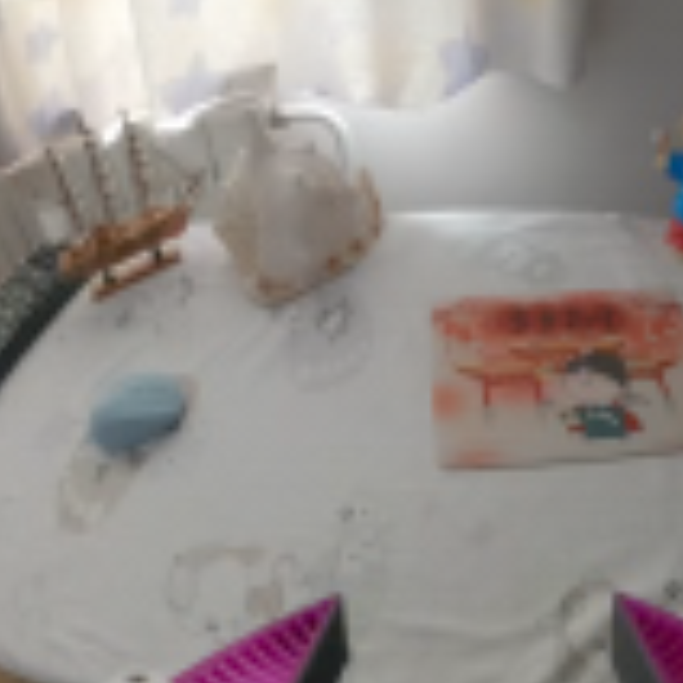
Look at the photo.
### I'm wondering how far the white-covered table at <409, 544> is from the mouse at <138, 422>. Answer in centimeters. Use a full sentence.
The actual distance between the mouse at <138, 422> and the white-covered table at <409, 544> is close to 26.5 centimeters.

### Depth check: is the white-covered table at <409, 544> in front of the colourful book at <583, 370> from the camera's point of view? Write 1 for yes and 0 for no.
1

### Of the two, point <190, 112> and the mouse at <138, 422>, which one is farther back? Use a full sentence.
Seen from the camera, of point <190, 112> and the mouse at <138, 422> the further one is point <190, 112>.

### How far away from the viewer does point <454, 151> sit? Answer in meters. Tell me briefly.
Point <454, 151> is at a depth of 0.872 meters.

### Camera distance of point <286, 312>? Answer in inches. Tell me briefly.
Point <286, 312> appears at a camera distance of 23.5 inches.

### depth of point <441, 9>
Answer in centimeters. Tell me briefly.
The range from the camera to point <441, 9> is 62.1 centimeters.

